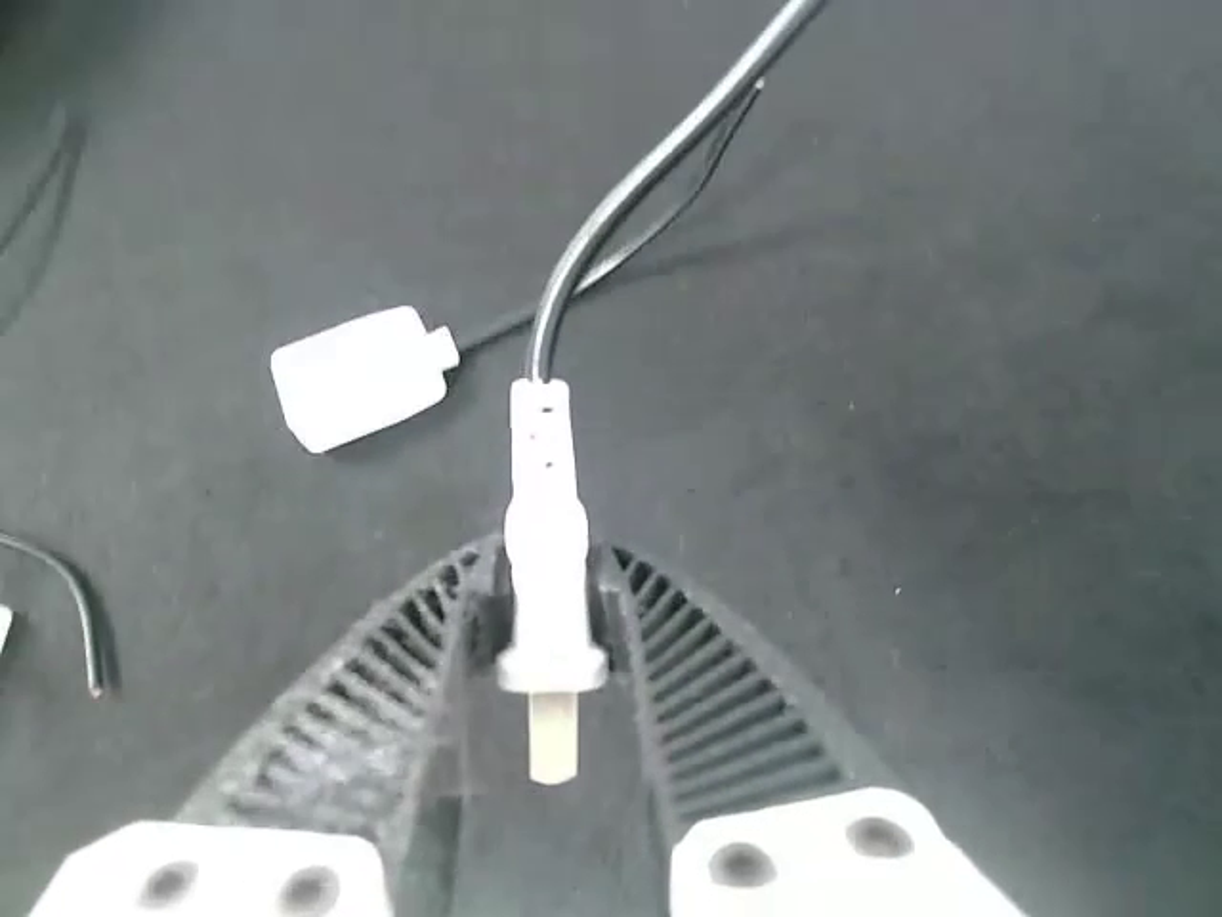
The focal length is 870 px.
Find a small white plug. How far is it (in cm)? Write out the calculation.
Pixel: (367, 373)
Opposite edges: (284, 406), (453, 341)
Size in the image = √((453 − 284)² + (406 − 341)²) = 181 px
True size ≈ 5.6 cm
Depth = focal length × true size / size in the image = 870 × 5.6 / 181 = 26.9 cm
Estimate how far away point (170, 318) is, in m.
0.32
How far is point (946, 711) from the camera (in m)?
0.22
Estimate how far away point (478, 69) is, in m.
0.33
